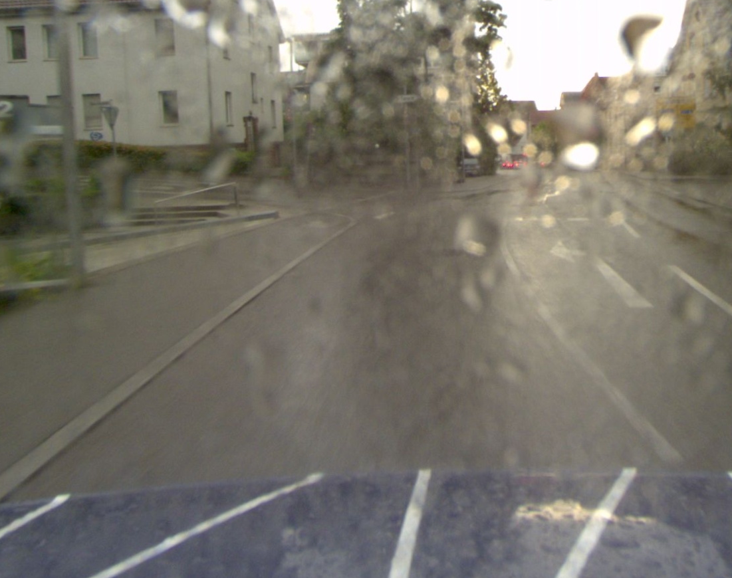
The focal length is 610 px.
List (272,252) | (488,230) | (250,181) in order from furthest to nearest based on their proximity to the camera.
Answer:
(250,181), (488,230), (272,252)

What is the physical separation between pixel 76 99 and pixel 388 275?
24893mm

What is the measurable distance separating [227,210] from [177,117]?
1641 cm

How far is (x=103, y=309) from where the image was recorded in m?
7.16

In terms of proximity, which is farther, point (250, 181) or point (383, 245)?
point (250, 181)

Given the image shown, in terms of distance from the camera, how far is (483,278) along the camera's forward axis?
8.55 metres

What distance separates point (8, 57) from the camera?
27.9m

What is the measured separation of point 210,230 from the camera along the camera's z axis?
14661mm

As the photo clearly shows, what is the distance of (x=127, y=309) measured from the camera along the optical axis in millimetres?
7181

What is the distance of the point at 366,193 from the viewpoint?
23499 millimetres

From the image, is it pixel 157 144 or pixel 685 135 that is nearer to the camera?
pixel 157 144

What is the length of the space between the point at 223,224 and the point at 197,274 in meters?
5.86

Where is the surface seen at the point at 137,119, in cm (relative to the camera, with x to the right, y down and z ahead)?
(-1035, -781, 2789)

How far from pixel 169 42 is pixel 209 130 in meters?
4.41

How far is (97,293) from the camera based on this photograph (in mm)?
8098

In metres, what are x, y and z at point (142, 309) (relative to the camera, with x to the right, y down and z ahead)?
(-2.43, 0.18, 7.19)

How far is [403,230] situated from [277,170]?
19.0 metres

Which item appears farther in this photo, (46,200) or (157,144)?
(157,144)

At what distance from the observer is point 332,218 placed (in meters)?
16.2

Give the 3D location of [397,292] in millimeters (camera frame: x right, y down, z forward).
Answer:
(427, 25, 7689)

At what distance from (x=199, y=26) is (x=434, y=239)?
1994 centimetres

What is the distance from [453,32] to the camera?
2816cm

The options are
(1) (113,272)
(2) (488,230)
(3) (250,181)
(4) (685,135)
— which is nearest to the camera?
(1) (113,272)
